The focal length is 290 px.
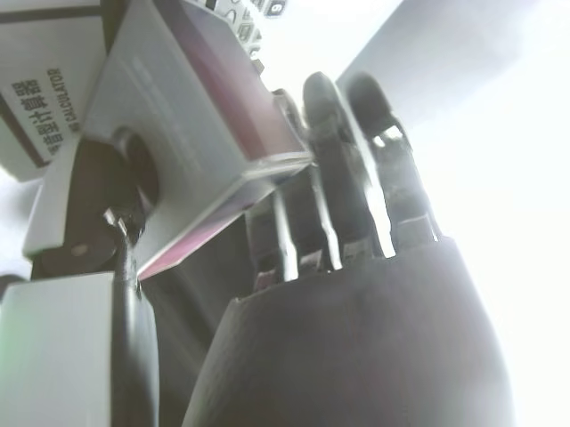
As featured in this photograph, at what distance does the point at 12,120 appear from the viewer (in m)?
0.105

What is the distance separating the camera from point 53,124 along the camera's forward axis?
11.8 centimetres

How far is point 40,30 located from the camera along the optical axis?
8.4cm

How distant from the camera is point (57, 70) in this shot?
0.098 metres

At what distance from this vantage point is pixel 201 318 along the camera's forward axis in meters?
0.873

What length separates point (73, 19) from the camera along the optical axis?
0.282ft

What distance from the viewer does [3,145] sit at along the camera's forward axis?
0.112 m

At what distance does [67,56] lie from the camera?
0.096 meters
